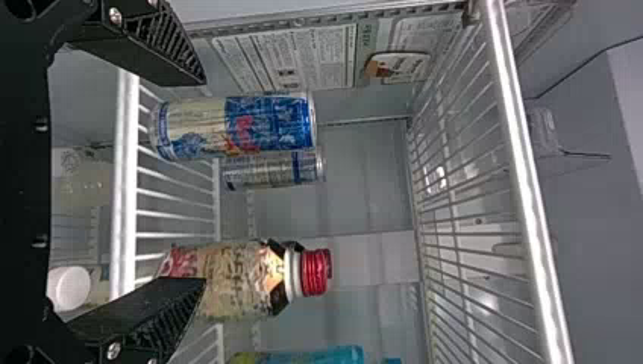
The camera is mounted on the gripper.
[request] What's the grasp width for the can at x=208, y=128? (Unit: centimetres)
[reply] 4.7 centimetres.
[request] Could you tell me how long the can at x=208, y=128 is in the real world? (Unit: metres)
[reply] 0.135 metres.
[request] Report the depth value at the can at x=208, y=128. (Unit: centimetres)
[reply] 26.1 centimetres.
